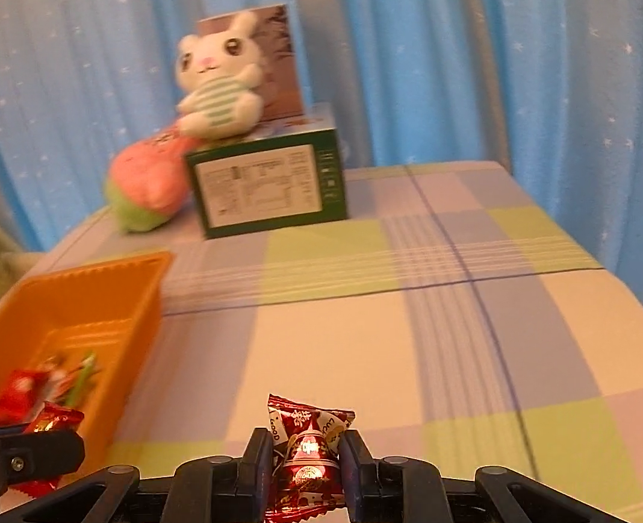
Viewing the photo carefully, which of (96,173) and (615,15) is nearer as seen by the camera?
(615,15)

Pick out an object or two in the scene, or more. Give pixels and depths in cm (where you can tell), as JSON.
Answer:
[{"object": "tray", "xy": [138, 301]}, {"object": "dark red candy packet", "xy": [307, 457], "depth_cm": 12.5}]

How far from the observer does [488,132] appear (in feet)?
2.523

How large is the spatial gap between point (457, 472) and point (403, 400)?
7.6 centimetres

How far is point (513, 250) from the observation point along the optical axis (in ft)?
1.604

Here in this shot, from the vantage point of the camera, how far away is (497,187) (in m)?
0.660

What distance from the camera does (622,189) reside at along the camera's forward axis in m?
0.728

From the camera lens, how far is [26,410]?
0.350 m

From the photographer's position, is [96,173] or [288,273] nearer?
[288,273]

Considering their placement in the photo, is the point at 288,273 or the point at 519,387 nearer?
the point at 519,387

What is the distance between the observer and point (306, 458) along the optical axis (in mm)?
124

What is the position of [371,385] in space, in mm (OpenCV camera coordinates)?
(40, 97, 345)

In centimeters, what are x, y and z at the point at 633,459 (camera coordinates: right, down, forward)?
(22.2, 12.7, 23.7)

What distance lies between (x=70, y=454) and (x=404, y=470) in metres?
0.130

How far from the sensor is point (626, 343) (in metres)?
0.335

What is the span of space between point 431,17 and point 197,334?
27.85 inches

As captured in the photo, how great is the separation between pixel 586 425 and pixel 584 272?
21.7 centimetres

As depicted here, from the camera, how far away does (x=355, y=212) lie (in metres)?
0.632
